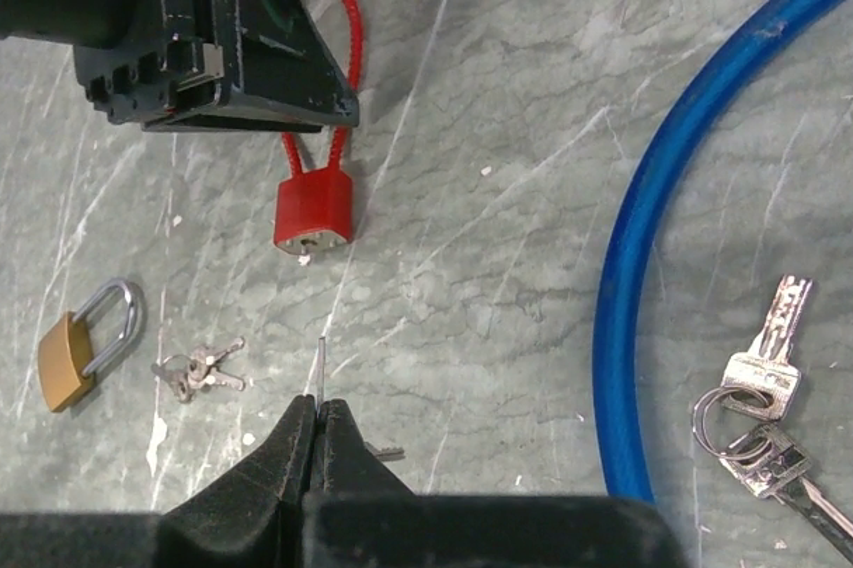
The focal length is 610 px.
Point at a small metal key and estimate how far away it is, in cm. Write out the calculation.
Pixel: (758, 370)
Edge pixels: (745, 414), (803, 279)
Size in pixels = √((803 − 745)² + (414 − 279)²) = 147 px
Actual size ≈ 4.1 cm
Depth = focal length × actual size / size in pixels = 610 × 4.1 / 147 = 17.0 cm
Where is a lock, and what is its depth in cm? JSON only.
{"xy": [69, 361], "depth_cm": 40.8}
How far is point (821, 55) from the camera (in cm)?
16.8
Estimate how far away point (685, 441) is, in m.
0.183
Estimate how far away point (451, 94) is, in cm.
24.6
